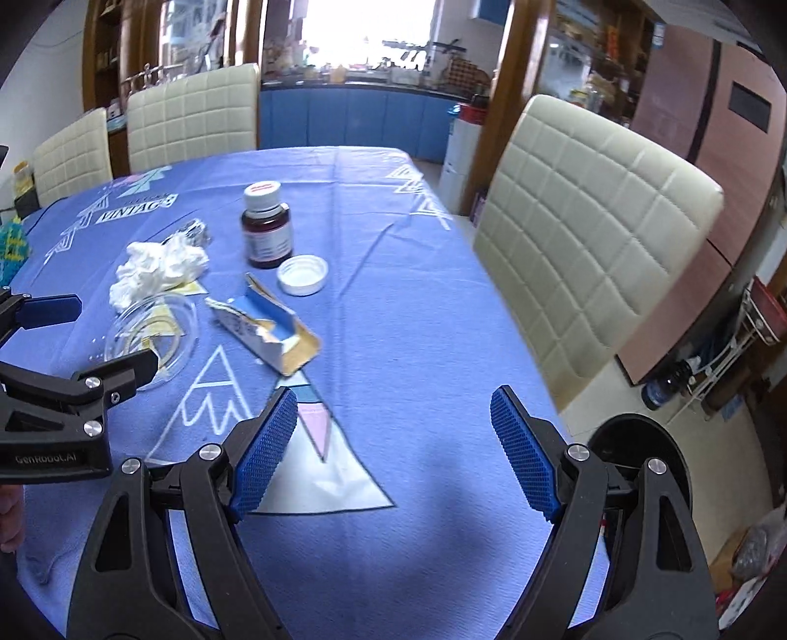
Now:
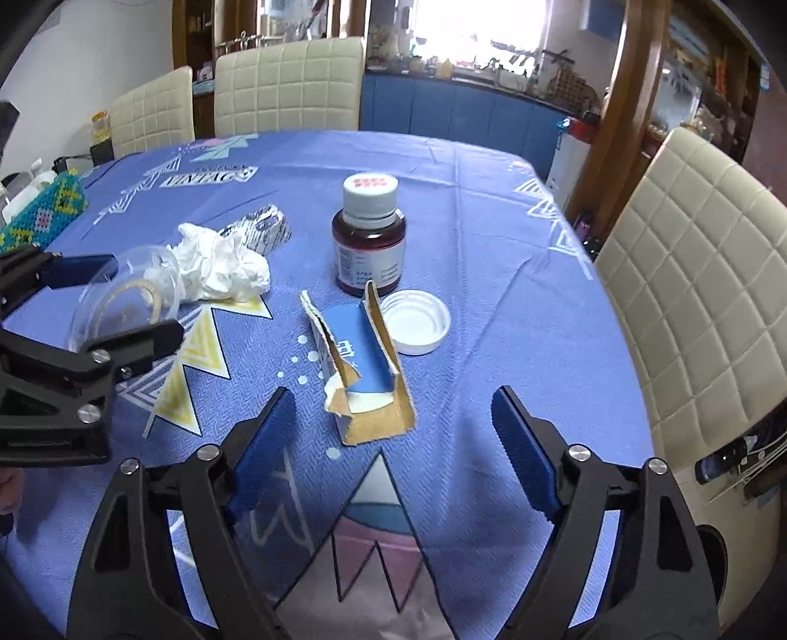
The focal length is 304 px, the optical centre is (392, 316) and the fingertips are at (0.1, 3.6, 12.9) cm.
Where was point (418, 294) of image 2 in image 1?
[305, 257]
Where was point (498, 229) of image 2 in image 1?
[368, 207]
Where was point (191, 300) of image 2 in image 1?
[154, 294]
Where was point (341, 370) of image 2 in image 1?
[261, 325]
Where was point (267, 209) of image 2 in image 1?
[192, 223]
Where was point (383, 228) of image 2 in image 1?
[274, 215]
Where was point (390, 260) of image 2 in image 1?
[282, 237]
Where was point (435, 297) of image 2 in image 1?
[317, 257]
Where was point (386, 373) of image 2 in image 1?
[288, 324]
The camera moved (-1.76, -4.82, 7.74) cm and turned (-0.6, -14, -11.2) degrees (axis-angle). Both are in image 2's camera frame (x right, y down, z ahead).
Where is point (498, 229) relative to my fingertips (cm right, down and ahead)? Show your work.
In image 1: (368, 207)
Lens distortion: too large to triangulate
Depth by eye ≈ 26.5 cm
Right of the camera ≈ 9.9 cm
Down from the camera ≈ -8.1 cm
Offset = (right, down, depth) − fingertips = (9.9, -8.1, 26.5) − (0.1, 3.6, 12.9) = (9.8, -11.7, 13.6) cm
If I closed now, would that point be between the fingertips? no
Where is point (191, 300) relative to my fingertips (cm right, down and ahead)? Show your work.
In image 1: (154, 294)
Lens distortion: too large to triangulate
Depth by eye ≈ 17.6 cm
Right of the camera ≈ -13.8 cm
Down from the camera ≈ -1.1 cm
Offset = (right, down, depth) − fingertips = (-13.8, -1.1, 17.6) − (0.1, 3.6, 12.9) = (-13.9, -4.7, 4.7) cm
If I closed now, would that point be between the fingertips? no
